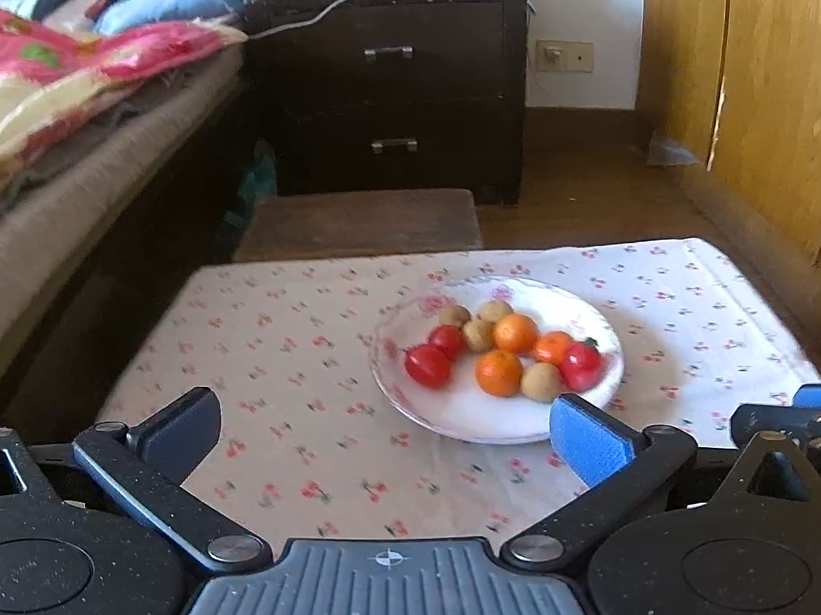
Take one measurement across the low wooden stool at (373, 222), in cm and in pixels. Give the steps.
Actual size ≈ 27.6 cm
Edges: (246, 230), (476, 217)
Size in the image = √((476 - 246)² + (230 - 217)²) = 230 px
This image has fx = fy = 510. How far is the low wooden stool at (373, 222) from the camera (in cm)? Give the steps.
Depth = focal length · actual size / size in the image = 510 · 27.6 / 230 = 61.2 cm
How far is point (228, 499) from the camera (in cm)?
29.6
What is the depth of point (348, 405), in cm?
36.7
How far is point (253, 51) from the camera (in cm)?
92.7
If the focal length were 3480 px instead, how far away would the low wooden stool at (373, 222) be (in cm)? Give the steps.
Depth = focal length · actual size / size in the image = 3480 · 27.6 / 230 = 417.6 cm
